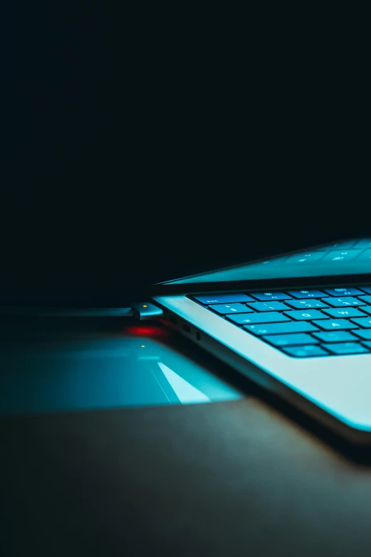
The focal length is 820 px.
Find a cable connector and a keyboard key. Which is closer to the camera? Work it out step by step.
Cable connector: at (146, 311), depth ≈ 34.6 cm
Keyboard key: at (281, 328), depth ≈ 31.1 cm
Compare the depths: 31.1 < 34.6
Closer: keyboard key
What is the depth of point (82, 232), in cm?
37.0
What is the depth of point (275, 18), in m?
0.39
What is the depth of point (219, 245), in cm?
37.9
